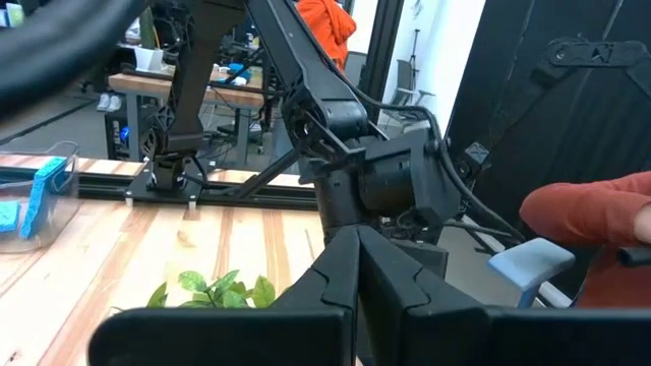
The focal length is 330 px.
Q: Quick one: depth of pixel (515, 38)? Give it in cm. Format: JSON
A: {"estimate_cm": 233}
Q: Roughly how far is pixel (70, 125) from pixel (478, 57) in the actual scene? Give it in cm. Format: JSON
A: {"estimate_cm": 369}
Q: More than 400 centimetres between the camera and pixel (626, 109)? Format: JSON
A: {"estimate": false}
